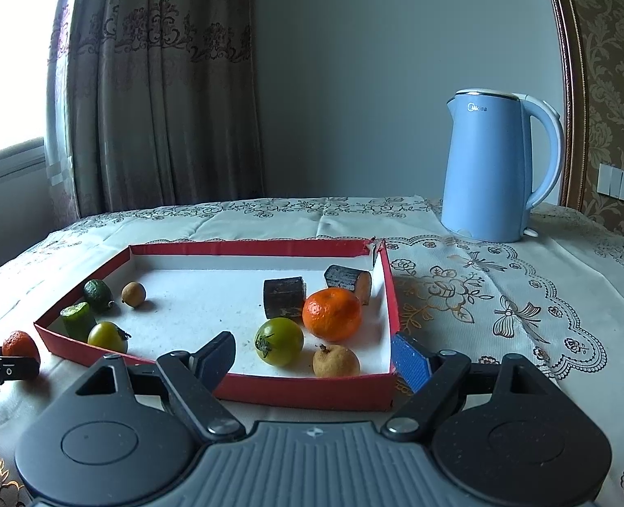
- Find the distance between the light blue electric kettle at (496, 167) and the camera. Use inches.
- 14.5 in.
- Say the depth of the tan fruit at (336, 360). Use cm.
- 17.6 cm.
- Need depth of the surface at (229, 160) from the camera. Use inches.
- 48.0 in.
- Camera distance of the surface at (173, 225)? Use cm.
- 51.3 cm.
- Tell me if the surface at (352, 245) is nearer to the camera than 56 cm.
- Yep.
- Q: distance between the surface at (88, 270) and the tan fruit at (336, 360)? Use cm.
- 39.9 cm.
